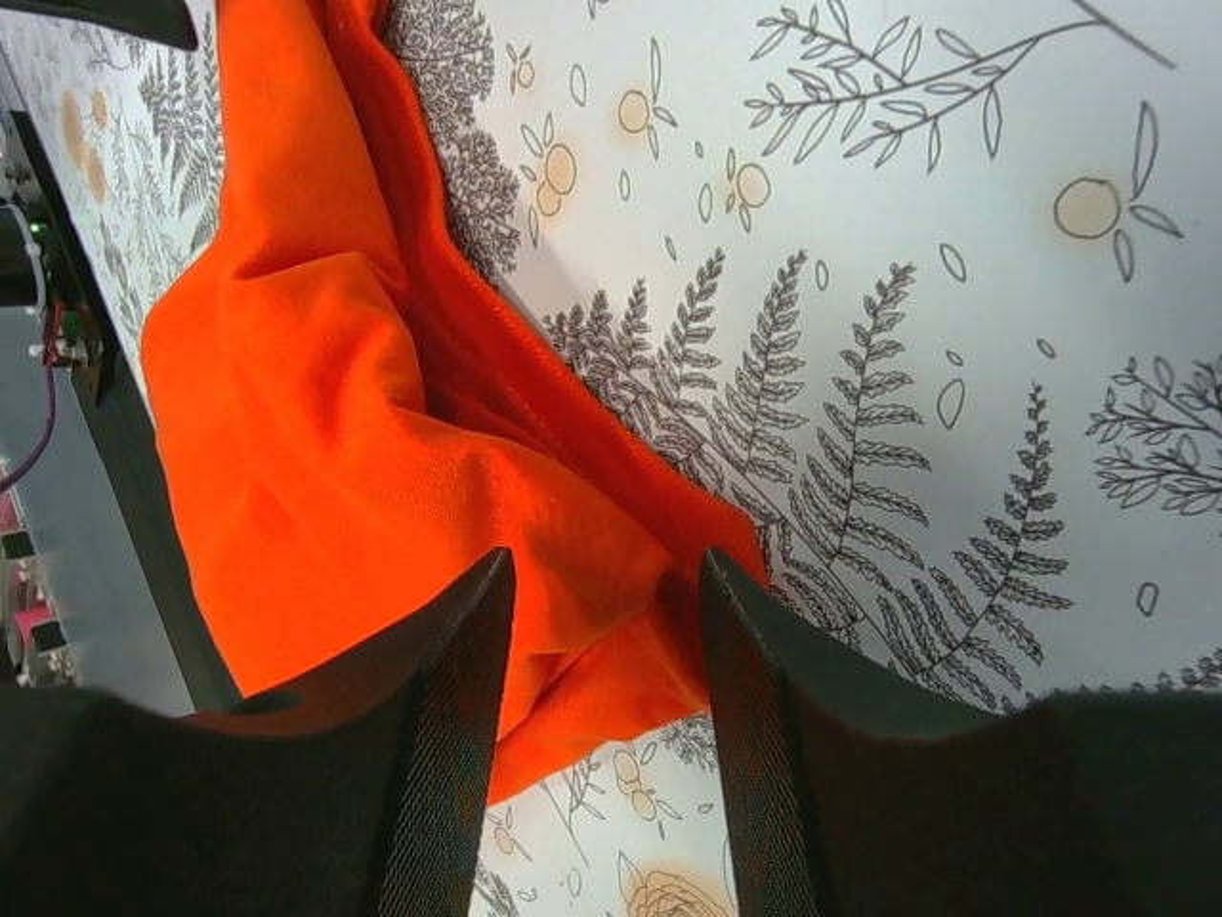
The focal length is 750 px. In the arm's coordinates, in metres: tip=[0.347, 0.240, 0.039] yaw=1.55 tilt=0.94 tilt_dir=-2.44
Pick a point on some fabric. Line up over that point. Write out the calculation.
Fabric: pixel (371, 425)
Going straight down, the gripper lands at: (604, 563)
Gap right in the image ≈ -0.039 m
Gap up in the image ≈ 0.026 m
Image right, in the arm's axes = (cos(yaw), sin(yaw)) = (cos(1.55), sin(1.55)) = (0.021, 1.000)
Image up, in the arm's axes = (-sin(yaw), cos(yaw)) = (-1.000, 0.021)
Move = gap right × image right + gap up × image up = -0.039 × (0.021, 1.000) + 0.026 × (-1.000, 0.021) = (-0.027, -0.038) m
Target = tip + move = (0.347, 0.240) + (-0.027, -0.038) = (0.320, 0.202) m
Distance to move = √((-0.027)² + (-0.038)²) = 0.047 m
Lined up before the move (within 0.02 m)? 0.047 ≥ 0.02, so no
